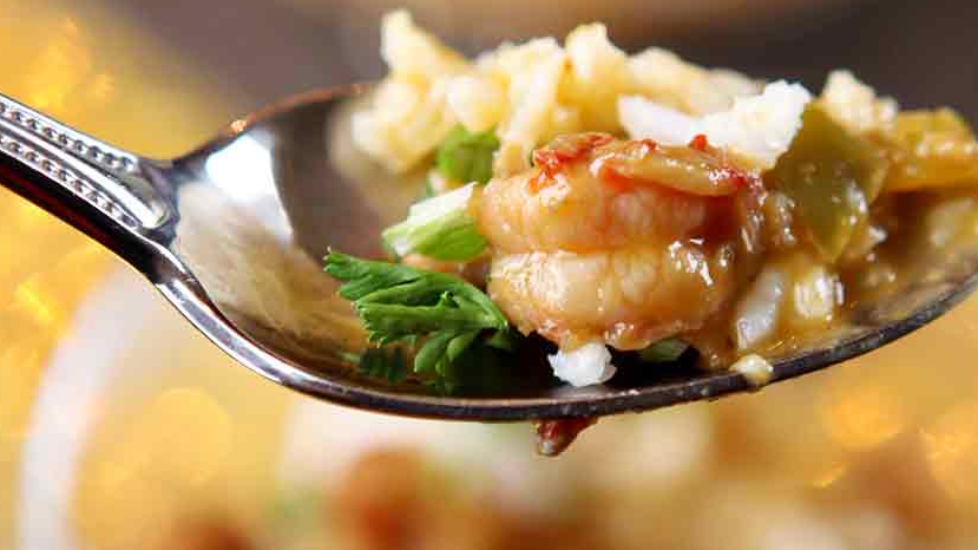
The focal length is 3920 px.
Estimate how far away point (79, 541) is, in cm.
29.4
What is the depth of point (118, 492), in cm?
30.1
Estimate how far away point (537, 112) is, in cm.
24.6
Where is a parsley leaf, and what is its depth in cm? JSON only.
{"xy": [417, 318], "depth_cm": 24.5}
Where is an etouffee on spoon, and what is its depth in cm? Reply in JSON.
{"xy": [636, 208], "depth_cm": 23.8}
